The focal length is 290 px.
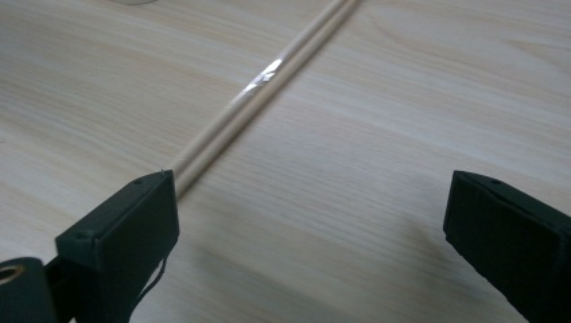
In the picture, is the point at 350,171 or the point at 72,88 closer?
the point at 350,171

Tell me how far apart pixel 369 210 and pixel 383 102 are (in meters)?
0.050

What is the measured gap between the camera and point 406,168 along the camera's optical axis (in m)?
0.116

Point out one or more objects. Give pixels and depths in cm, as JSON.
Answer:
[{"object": "chopsticks", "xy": [260, 93], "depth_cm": 13.4}]

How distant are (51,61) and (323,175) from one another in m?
0.150

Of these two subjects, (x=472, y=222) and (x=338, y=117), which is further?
(x=338, y=117)

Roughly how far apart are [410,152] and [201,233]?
0.289ft

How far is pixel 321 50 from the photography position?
0.471 feet

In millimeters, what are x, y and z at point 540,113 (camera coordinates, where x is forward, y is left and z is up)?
(123, -108, 20)

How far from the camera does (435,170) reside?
0.378ft

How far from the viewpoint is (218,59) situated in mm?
144

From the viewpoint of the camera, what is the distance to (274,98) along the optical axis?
133 mm

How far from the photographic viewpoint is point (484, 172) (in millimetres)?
114

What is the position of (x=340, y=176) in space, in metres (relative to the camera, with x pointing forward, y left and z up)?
(0.116, -0.022, -0.006)

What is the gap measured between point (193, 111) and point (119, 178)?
0.042 metres

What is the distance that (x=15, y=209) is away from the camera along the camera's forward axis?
0.116 m

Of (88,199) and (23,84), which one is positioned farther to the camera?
(23,84)

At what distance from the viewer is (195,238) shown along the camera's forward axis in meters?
0.108
